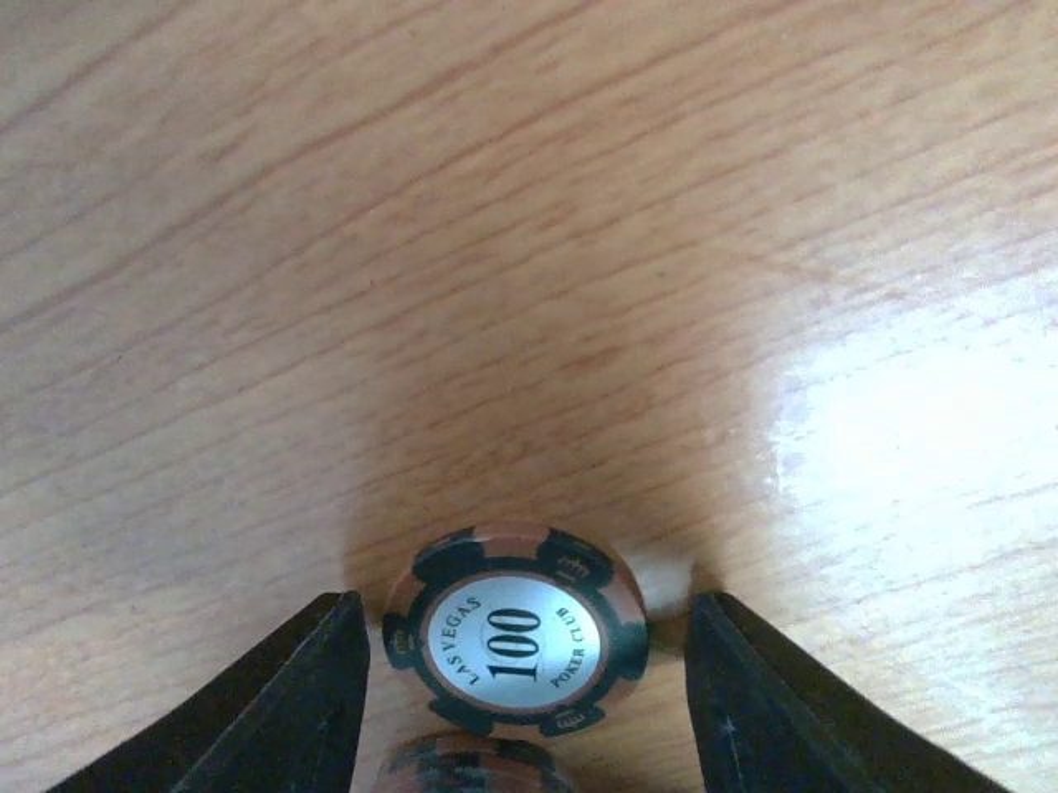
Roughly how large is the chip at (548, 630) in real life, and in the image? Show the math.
True size ≈ 3.8 cm
Opposite edges: (384, 630), (645, 630)
Size in pixels = 645 - 384 = 261 px
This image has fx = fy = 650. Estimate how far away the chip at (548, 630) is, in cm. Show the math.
Distance = focal length · true size / size in pixels = 650 · 3.8 / 261 = 9.5 cm
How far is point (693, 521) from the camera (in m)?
0.088
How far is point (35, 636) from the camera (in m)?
0.107
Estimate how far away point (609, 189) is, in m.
0.072
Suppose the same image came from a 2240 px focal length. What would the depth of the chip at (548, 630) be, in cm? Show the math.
Distance = focal length · true size / size in pixels = 2240 · 3.8 / 261 = 32.6 cm
